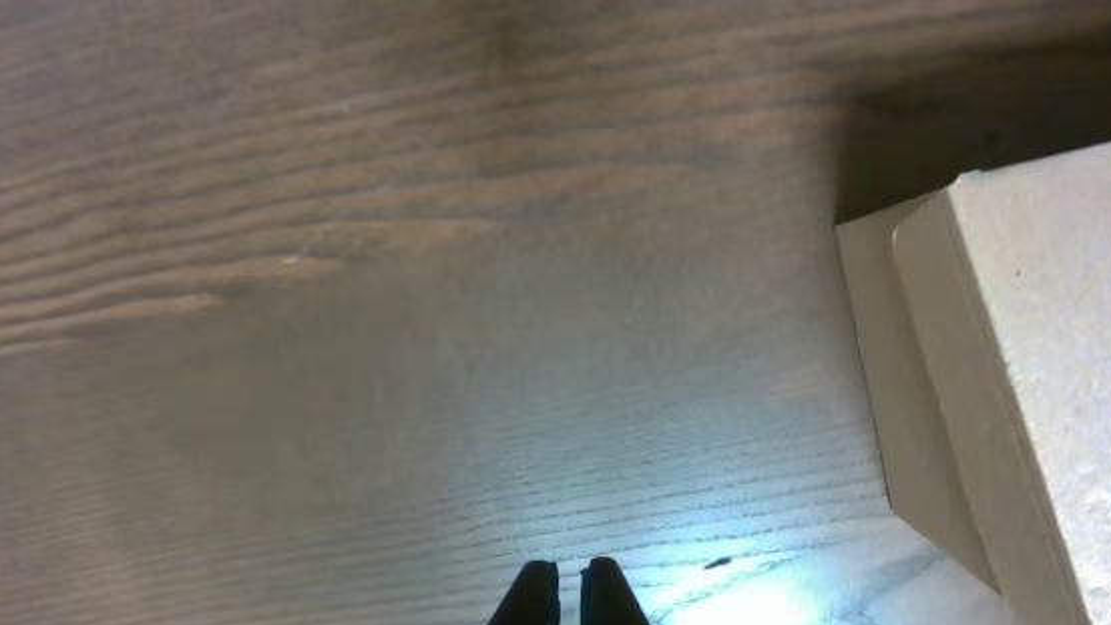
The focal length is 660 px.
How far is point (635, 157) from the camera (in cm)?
28.9
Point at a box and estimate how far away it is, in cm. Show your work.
Pixel: (1027, 274)
Endpoints: (1020, 165), (1020, 623)
Span in pixels = 623 - 165 = 458 px
Actual span ≈ 14.1 cm
Distance = focal length * actual span / span in pixels = 660 * 14.1 / 458 = 20.3 cm
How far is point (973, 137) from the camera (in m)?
0.281
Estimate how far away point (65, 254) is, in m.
0.306
